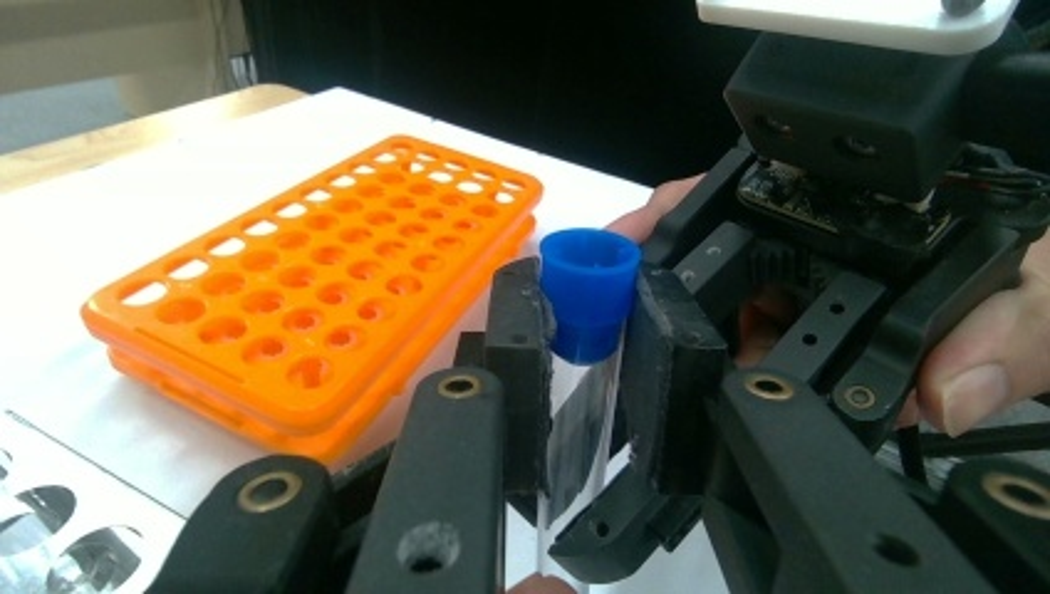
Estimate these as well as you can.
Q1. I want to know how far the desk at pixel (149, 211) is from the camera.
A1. about 361 mm

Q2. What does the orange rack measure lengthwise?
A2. about 225 mm

